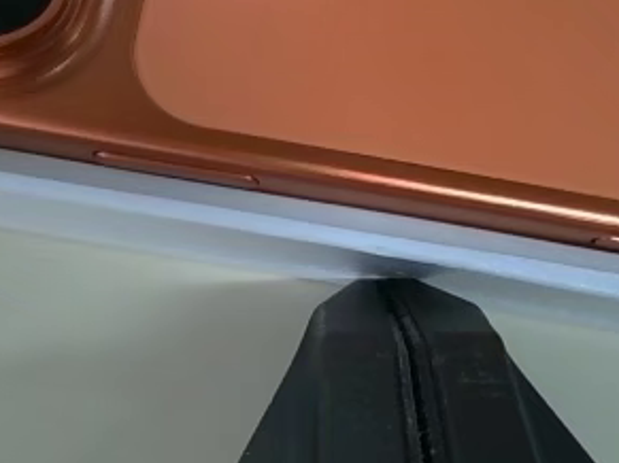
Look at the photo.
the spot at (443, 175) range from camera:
9 centimeters.
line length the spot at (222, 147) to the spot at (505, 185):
3 centimeters.
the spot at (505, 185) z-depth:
9 centimeters.
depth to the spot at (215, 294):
10 centimeters.
